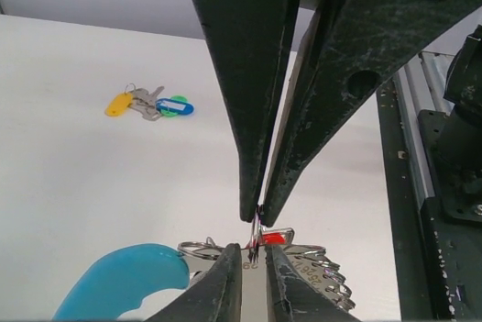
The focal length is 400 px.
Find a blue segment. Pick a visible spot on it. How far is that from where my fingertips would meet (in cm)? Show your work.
Where the fingertips would meet: at (253, 253), depth ≈ 14.9 cm
Blue segment: at (140, 270), depth ≈ 16.3 cm
Ahead = object depth - fingertip depth = 16.3 - 14.9 = 1.4 cm
Right of the fingertips ≈ -4.7 cm
Down from the fingertips ≈ 0.9 cm
Distance = √(ahead² + right² + down²) = √(1.4² + (-4.7)² + 0.9²) = 5.0 cm
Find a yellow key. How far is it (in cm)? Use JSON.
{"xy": [119, 105], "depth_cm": 49.5}
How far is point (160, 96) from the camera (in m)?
0.516
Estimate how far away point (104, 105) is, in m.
0.496
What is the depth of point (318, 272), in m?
0.168
